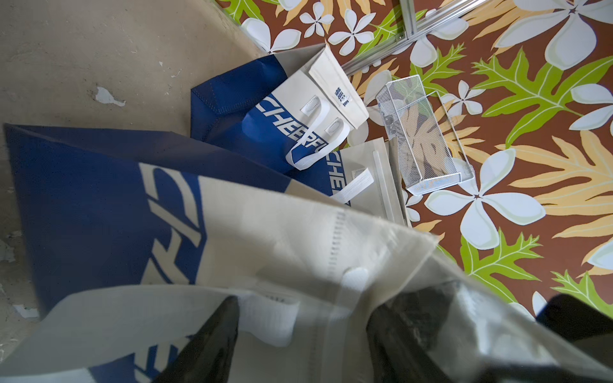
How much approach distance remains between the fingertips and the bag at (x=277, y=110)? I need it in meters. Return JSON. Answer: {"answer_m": 0.250}
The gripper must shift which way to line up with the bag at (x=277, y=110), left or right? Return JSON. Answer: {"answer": "left"}
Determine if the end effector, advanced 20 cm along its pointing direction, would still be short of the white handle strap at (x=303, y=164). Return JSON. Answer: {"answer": true}
